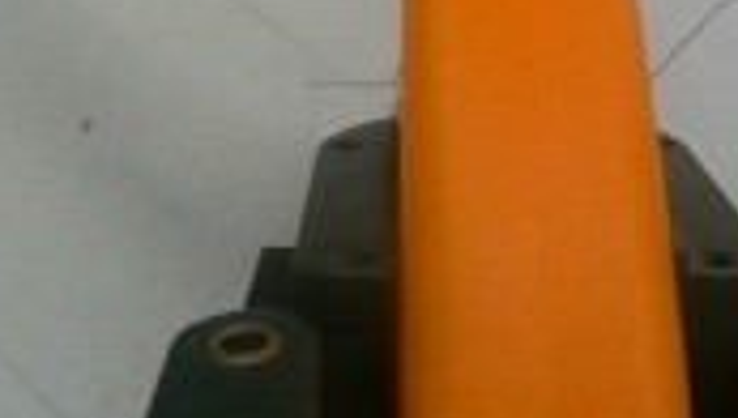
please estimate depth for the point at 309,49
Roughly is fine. 0.22 m
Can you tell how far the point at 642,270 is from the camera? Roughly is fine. 0.08 m
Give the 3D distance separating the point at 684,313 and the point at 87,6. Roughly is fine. 0.18 m
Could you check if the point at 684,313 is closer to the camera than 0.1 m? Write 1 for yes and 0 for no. 1
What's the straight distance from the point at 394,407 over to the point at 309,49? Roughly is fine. 0.15 m
